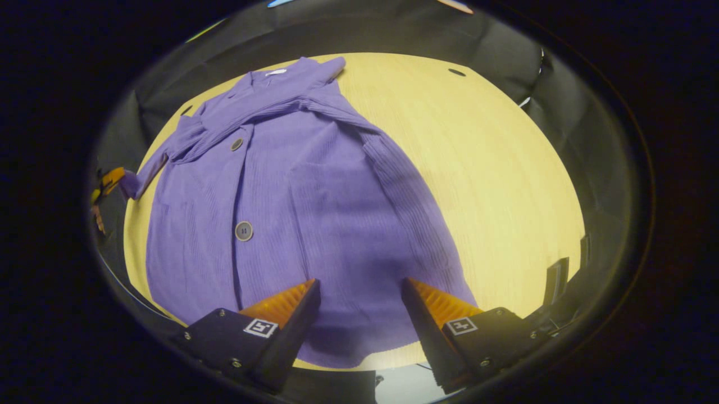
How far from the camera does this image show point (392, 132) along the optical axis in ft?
0.644

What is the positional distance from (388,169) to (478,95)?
0.371 m

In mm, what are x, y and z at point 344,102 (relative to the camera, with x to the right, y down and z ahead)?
(-20, -144, 186)

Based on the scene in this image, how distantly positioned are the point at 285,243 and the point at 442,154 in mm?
198

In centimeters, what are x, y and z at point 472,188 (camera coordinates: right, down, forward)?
(12.3, -2.2, 16.9)

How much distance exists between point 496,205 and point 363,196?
0.503ft

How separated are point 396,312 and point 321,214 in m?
0.116

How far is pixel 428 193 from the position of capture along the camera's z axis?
14.8cm

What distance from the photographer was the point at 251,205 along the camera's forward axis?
156mm

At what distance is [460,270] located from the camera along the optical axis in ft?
0.427

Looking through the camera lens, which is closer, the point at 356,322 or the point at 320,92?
the point at 356,322

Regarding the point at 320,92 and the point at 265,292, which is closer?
the point at 265,292

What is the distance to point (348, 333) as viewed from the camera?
0.115 metres

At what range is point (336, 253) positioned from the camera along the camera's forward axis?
0.142 m

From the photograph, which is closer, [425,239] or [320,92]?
[425,239]

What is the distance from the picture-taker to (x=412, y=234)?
0.479 feet

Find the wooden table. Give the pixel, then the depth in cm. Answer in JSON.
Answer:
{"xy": [495, 168], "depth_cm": 18.2}

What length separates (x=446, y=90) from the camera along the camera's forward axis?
256 millimetres
